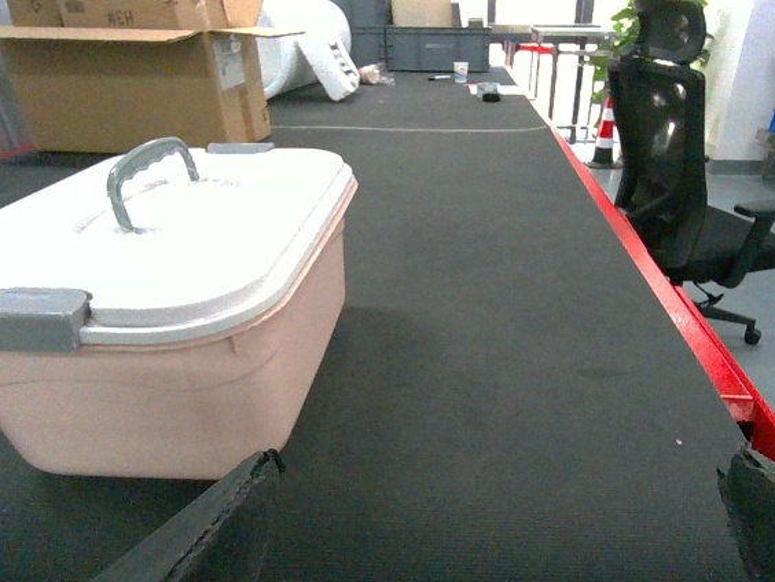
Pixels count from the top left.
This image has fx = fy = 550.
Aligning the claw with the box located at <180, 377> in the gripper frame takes 6.4 in left and 4.1 in down.
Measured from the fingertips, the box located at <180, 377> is 10.4 in away.
